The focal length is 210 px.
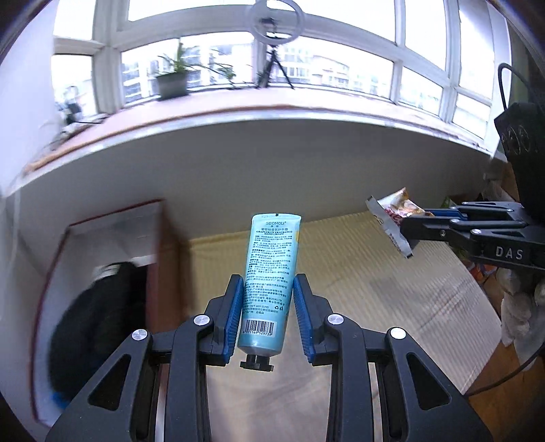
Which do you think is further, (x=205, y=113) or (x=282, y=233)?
(x=205, y=113)

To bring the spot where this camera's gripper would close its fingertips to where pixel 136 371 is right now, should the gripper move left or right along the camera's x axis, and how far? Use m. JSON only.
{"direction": "left", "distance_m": 0.043}

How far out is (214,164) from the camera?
27.4 cm

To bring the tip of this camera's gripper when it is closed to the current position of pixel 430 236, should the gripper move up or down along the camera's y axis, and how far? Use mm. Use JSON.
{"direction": "up", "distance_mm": 27}

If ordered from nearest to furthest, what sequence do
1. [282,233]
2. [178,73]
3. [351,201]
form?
[282,233] < [351,201] < [178,73]

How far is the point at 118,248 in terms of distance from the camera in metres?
0.295

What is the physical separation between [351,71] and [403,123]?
818 mm

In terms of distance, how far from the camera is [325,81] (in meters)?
0.858

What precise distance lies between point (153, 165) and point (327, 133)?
255 millimetres

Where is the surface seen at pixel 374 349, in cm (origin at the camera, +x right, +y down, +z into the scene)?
(4.0, 4.7, 6.2)

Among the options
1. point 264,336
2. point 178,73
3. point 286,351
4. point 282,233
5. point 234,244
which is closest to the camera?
point 264,336

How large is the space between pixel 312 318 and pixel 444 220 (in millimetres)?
121

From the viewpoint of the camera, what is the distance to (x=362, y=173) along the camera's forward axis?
35.2 centimetres

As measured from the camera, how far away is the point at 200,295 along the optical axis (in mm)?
271

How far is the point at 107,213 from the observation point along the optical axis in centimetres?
25.7

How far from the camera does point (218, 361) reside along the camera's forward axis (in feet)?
0.216

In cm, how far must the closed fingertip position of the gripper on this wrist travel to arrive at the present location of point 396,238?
11.1

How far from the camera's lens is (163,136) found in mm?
227

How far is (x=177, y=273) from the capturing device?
0.876 feet

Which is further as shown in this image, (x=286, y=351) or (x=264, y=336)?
(x=286, y=351)

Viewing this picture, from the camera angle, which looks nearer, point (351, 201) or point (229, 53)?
point (351, 201)

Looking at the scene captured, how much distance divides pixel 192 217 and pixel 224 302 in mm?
253

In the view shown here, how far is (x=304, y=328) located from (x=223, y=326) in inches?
1.35

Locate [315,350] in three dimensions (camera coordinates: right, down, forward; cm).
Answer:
(1.8, 4.7, 6.8)

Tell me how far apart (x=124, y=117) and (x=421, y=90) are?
175.0cm

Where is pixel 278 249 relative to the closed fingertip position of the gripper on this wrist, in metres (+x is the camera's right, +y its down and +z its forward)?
(0.007, -0.020, 0.004)

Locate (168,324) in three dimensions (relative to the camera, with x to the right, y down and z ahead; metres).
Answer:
(-0.096, 0.094, 0.169)
